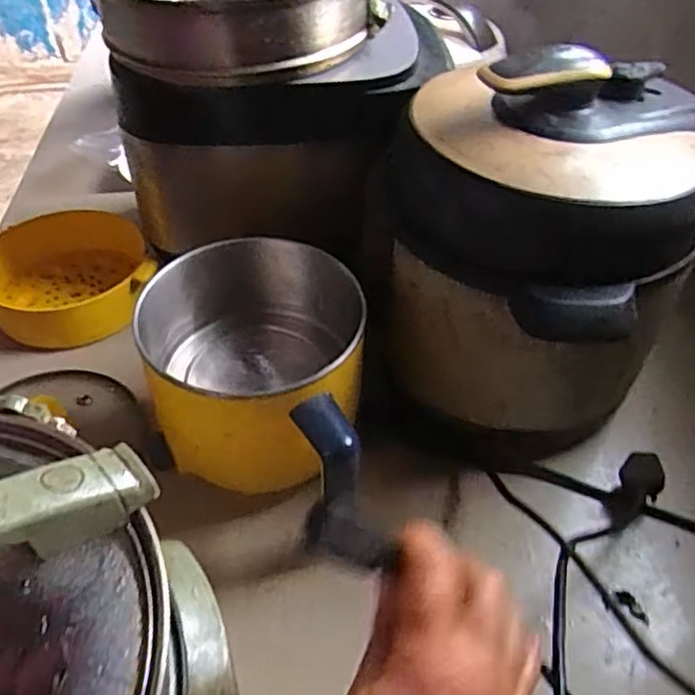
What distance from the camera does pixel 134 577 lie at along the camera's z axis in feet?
0.948

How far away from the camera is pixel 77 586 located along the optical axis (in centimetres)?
27.7

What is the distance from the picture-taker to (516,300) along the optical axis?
448 mm

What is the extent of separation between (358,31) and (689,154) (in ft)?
0.945

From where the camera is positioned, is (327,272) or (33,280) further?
(33,280)

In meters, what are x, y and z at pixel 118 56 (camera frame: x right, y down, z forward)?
(-0.194, -0.247, 0.549)

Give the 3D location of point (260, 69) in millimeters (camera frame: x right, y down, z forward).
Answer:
(-70, -223, 520)

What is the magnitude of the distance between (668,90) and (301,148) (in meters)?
0.298

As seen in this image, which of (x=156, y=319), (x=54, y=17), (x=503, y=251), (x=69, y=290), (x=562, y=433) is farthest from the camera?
(x=54, y=17)

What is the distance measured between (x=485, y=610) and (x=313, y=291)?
35.6cm

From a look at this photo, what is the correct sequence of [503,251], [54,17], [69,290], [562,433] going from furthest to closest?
[54,17] → [69,290] → [562,433] → [503,251]

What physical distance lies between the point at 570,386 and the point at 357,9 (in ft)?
1.186

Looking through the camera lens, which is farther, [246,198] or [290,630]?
[246,198]

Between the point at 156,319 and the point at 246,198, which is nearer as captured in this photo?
the point at 156,319

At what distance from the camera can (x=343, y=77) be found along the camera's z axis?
558mm

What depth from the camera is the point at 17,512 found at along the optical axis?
0.877ft

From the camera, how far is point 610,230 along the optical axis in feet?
1.382

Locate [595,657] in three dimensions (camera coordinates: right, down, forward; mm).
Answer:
(173, 215, 468)

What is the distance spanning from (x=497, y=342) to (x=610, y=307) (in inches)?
3.30

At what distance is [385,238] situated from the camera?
1.676 ft

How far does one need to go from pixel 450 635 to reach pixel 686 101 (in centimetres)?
45.3

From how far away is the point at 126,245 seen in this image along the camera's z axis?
0.741m

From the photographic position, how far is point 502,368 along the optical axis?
49.6 centimetres
